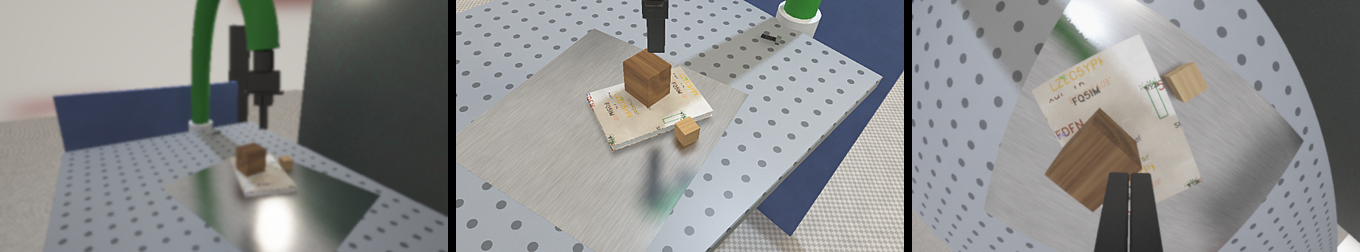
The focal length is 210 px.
### For this image, determine the depth of the block seen at (1094, 160).
[A] 275 millimeters [B] 74 millimeters [C] 143 millimeters
C

### Which one is farther, camera-wise: the spot at pixel (1049, 209) or the cube seen at (1186, 82)?
[A] the spot at pixel (1049, 209) [B] the cube seen at (1186, 82)
A

### What is the depth value of the spot at pixel (1303, 230)?
[A] 301 millimeters [B] 483 millimeters
A

